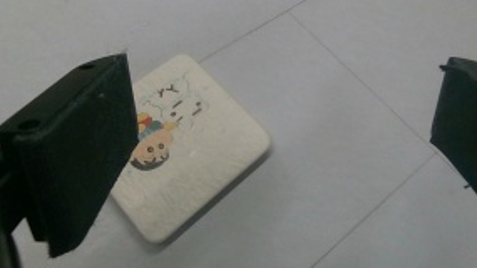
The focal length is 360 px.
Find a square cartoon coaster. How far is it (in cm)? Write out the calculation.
Position in the image: (203, 139)
Edge pixels: (112, 194), (229, 94)
Size in the image = sqrt((229 - 112)^2 + (194 - 94)^2) = 154 px
True size ≈ 5.7 cm
Distance from the camera = focal length * true size / size in the image = 360 * 5.7 / 154 = 13.3 cm
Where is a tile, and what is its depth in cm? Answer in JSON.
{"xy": [427, 257], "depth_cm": 12.5}
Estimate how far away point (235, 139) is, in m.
0.138
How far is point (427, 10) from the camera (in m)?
0.179
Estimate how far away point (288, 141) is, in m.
0.143
